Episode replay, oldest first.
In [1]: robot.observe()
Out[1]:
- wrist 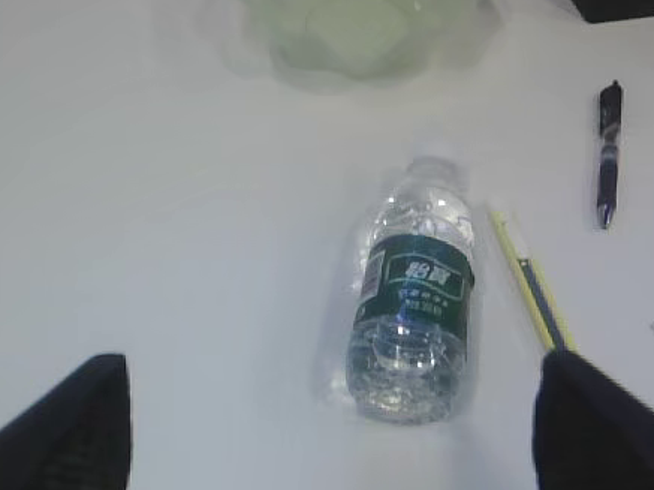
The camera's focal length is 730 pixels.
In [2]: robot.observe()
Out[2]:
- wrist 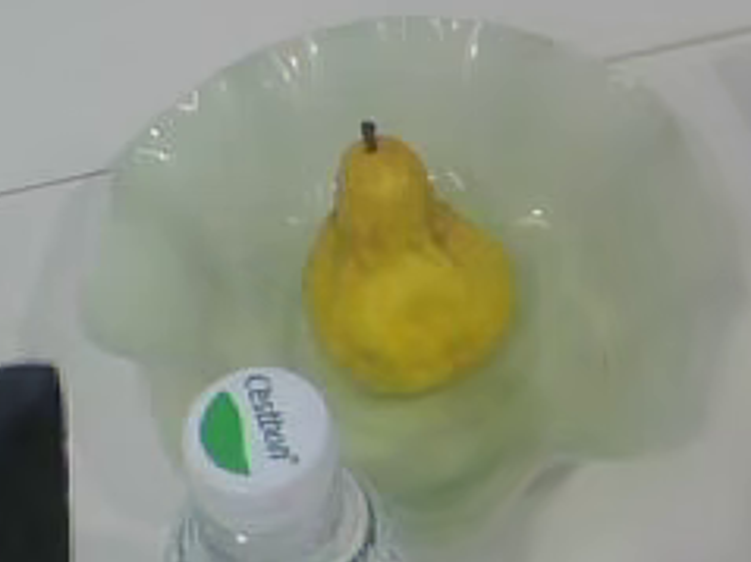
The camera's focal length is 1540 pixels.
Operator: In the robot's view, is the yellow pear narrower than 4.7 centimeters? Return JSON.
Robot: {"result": false}
